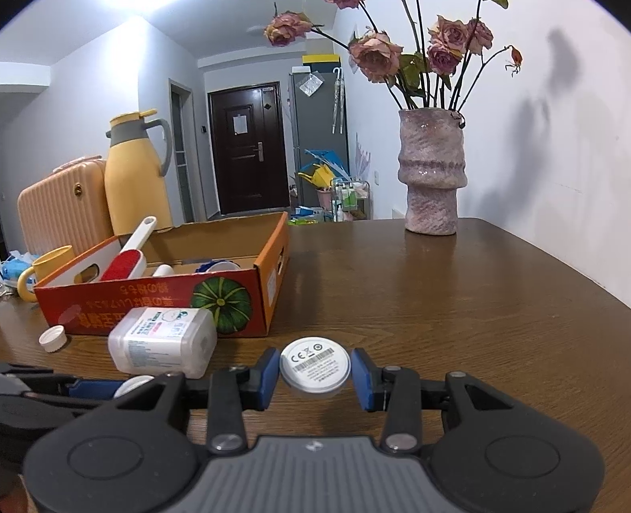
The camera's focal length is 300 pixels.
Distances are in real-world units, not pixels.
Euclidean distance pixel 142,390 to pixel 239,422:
0.04m
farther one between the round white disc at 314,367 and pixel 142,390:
the round white disc at 314,367
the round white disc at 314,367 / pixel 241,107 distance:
4.96m
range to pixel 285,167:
4.62m
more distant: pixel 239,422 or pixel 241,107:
pixel 241,107
